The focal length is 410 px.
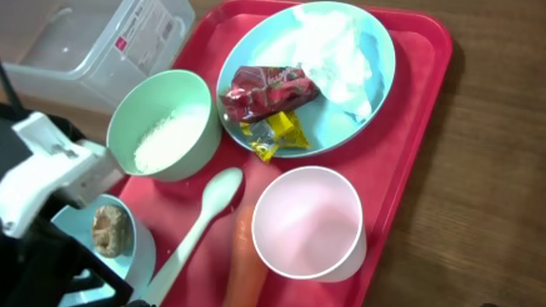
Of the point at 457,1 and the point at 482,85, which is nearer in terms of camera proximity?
the point at 482,85

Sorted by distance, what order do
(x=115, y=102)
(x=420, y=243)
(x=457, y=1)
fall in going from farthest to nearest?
(x=115, y=102)
(x=457, y=1)
(x=420, y=243)

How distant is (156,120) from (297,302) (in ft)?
0.84

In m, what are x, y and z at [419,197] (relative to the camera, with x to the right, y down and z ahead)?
(0.122, 0.037, 0.327)

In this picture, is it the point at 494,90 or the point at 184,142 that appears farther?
the point at 184,142

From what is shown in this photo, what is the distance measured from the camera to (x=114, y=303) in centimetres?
29.7

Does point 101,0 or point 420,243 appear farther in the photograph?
point 101,0

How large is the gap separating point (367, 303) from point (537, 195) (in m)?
0.16

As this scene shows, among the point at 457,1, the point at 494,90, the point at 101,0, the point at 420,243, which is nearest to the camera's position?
the point at 420,243

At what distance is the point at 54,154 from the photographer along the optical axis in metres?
0.25

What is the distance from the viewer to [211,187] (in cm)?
39.8

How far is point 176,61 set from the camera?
49.3cm

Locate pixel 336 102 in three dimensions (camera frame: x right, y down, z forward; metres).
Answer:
(0.060, -0.047, 0.376)

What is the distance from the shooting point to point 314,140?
38.3 cm

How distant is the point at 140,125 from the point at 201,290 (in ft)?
0.63

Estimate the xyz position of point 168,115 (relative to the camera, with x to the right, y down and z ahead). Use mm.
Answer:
(-114, -41, 464)

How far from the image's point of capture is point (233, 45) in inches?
19.26

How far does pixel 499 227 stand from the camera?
293 millimetres

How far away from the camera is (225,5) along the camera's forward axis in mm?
504

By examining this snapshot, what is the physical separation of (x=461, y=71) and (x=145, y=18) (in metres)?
0.33

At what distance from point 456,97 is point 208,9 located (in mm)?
338

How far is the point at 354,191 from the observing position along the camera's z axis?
25.8cm

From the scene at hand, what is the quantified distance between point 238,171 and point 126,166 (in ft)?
0.38
